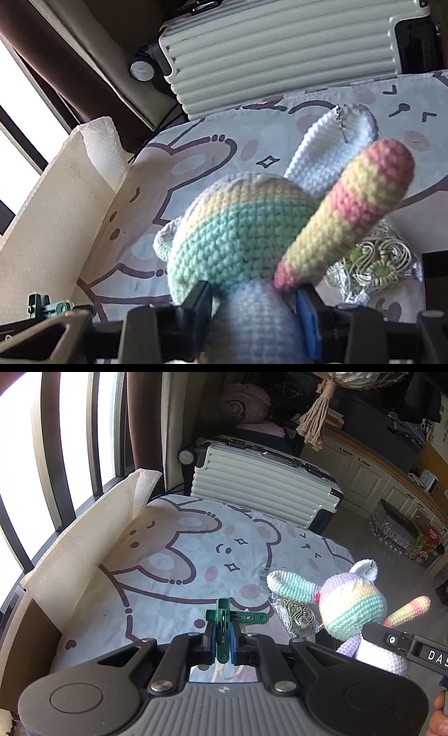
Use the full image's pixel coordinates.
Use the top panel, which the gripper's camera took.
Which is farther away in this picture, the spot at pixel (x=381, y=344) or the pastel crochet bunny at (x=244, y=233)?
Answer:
the pastel crochet bunny at (x=244, y=233)
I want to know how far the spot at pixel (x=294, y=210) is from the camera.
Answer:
4.9 in
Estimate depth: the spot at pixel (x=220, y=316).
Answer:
4.5 in
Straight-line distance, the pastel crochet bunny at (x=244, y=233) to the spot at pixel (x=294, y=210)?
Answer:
0.7 in
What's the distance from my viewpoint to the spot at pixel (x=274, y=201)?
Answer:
4.9 in
